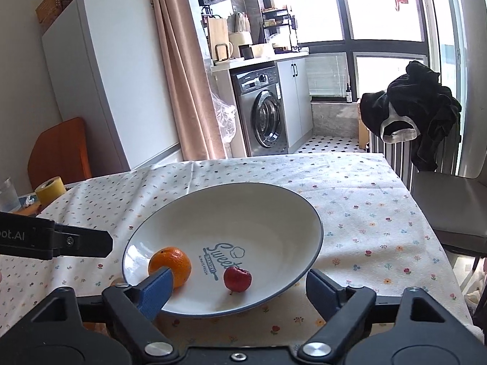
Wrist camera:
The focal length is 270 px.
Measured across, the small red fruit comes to 1.0 inches.
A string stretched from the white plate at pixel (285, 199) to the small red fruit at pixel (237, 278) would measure 4.7 inches.
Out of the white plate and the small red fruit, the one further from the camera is the white plate.
